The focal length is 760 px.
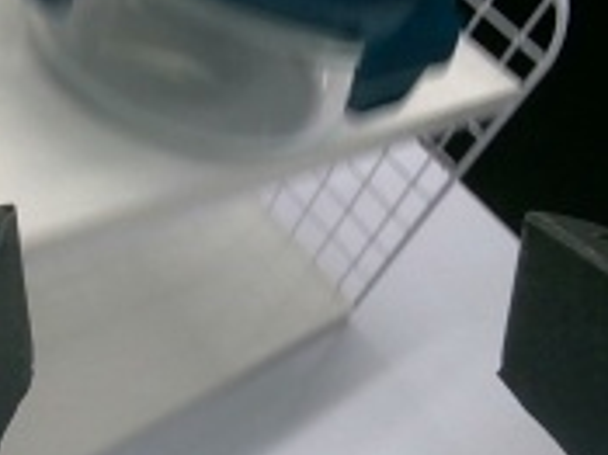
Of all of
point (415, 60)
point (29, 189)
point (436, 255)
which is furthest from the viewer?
point (436, 255)

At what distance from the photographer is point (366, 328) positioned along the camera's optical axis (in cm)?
52.6

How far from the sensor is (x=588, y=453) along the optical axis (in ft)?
0.315

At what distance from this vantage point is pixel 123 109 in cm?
23.4

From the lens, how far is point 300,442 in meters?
0.435

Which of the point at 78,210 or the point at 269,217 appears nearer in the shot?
the point at 78,210

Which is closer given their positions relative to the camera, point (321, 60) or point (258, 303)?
point (321, 60)

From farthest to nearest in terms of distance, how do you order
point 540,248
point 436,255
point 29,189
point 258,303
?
point 436,255 > point 258,303 > point 29,189 > point 540,248

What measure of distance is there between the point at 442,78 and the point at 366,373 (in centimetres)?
21.5

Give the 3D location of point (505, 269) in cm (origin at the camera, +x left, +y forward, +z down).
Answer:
(-16.4, 64.6, 3.6)

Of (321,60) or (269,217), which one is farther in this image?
(269,217)

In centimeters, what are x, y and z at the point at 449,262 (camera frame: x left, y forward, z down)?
(-11.5, 62.1, 2.9)

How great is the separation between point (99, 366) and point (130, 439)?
42mm

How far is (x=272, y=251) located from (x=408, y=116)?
0.217 meters

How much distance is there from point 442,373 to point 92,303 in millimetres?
249

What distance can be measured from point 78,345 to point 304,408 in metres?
0.143

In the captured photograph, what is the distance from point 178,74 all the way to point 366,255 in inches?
14.52

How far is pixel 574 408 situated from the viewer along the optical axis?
9.9 cm

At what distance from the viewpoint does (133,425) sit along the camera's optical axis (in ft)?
1.243

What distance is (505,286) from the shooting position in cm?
63.0

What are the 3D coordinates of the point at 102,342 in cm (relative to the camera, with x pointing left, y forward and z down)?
(11.2, 40.5, 6.3)

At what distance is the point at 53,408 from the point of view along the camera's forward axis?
0.365m

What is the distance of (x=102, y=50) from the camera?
22.6cm
